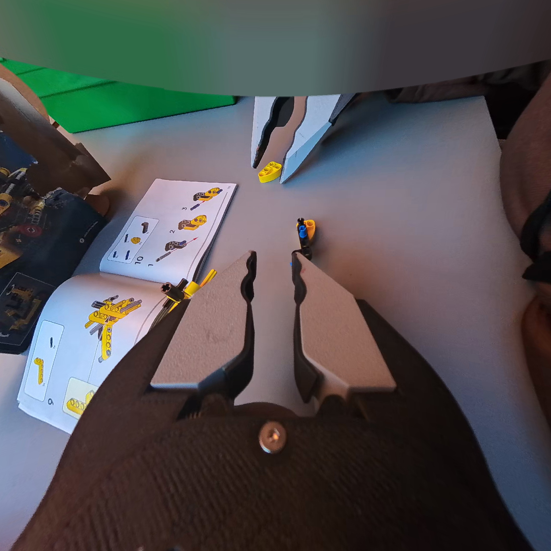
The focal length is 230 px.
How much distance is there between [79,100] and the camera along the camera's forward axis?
306 mm

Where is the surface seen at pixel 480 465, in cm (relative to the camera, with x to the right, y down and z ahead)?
(4.3, 4.0, 4.9)

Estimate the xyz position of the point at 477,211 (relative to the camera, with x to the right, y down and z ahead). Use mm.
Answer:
(158, -50, 182)

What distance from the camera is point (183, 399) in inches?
2.37

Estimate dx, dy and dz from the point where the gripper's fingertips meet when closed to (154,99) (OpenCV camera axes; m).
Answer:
(-0.158, -0.216, 0.151)

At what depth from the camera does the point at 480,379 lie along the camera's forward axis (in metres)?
0.135

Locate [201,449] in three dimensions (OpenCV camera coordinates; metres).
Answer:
(-0.015, 0.036, 0.048)

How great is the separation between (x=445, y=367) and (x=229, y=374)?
140 mm

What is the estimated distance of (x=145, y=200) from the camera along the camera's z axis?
0.824 ft

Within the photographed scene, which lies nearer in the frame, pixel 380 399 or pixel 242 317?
pixel 380 399

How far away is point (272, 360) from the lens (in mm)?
159

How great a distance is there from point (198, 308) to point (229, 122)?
0.293 m

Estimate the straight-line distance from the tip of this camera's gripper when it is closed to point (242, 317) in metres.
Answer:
0.075

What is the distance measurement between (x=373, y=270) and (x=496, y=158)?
15.4 centimetres

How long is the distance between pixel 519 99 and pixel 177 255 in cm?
37.8

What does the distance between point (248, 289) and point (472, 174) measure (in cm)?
22.3

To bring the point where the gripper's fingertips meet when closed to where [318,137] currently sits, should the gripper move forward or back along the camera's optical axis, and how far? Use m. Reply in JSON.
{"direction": "forward", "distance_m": 0.046}

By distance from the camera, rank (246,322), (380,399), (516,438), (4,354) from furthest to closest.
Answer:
(4,354) → (516,438) → (246,322) → (380,399)

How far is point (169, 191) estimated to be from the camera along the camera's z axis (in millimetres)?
253

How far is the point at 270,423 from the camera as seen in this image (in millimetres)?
52

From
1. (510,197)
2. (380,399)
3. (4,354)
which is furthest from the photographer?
(4,354)

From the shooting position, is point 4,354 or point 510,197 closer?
point 510,197

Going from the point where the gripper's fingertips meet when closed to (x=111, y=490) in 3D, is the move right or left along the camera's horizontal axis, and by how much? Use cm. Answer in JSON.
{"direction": "left", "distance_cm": 3.0}

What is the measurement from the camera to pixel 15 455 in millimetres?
160

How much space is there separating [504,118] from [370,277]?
0.257 meters

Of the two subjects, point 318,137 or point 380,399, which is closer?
point 380,399

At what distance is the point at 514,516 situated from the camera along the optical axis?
0.109m
